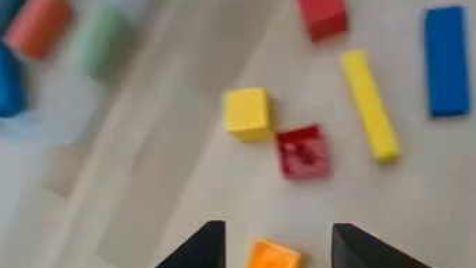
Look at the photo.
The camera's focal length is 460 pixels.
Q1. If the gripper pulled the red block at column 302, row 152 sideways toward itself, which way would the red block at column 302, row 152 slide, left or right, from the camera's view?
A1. left

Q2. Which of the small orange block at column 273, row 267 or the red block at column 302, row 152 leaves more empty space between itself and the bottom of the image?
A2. the red block

